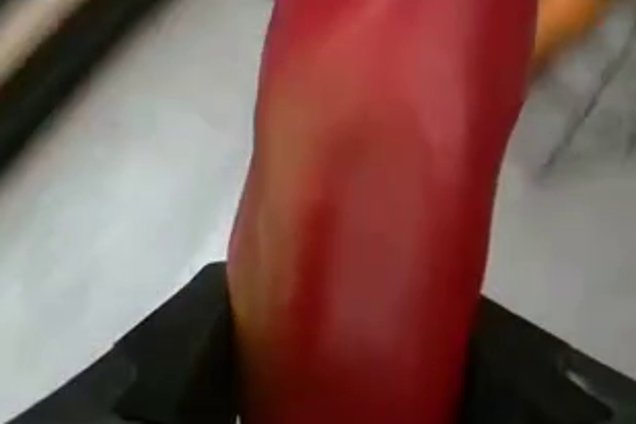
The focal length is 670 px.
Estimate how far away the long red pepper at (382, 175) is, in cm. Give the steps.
True size ≈ 2.9 cm
Opposite edges: (251, 154), (492, 194)
Size in pixels = sqrt((492 - 251)^2 + (194 - 154)^2) = 244 px
Distance from the camera = focal length * true size / size in pixels = 670 * 2.9 / 244 = 8.0 cm
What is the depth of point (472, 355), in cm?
7.8
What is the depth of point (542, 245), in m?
0.240
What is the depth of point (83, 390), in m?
0.065
